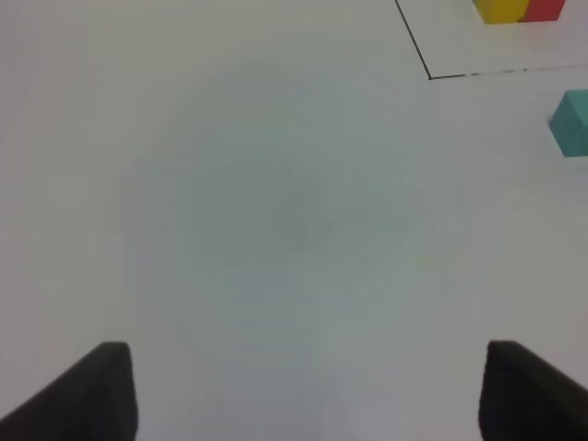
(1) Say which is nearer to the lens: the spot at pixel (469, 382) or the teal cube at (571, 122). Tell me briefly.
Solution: The nearer one is the spot at pixel (469, 382).
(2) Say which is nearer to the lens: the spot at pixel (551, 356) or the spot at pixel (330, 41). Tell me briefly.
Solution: The nearer one is the spot at pixel (551, 356).
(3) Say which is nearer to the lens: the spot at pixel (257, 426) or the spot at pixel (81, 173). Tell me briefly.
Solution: The nearer one is the spot at pixel (257, 426).
